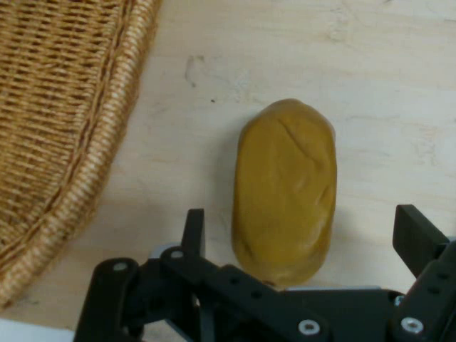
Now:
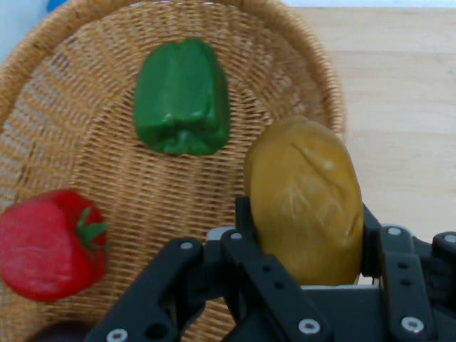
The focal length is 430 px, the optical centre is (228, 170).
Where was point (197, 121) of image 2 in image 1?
out of view
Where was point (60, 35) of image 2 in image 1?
out of view
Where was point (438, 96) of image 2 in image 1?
out of view
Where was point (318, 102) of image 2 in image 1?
out of view
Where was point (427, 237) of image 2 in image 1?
[293, 82]
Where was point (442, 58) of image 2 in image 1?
out of view
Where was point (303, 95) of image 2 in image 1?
out of view
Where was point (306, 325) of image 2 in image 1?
on the gripper
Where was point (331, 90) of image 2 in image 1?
out of view
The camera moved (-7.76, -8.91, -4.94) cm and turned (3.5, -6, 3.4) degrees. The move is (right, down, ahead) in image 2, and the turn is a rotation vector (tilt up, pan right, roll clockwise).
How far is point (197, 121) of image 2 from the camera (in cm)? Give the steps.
Same point in image 1: out of view, so can't triangulate
Depth by eye: about 30.3 cm
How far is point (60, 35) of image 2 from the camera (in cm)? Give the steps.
Same point in image 1: out of view, so can't triangulate
Depth by eye: about 35.1 cm
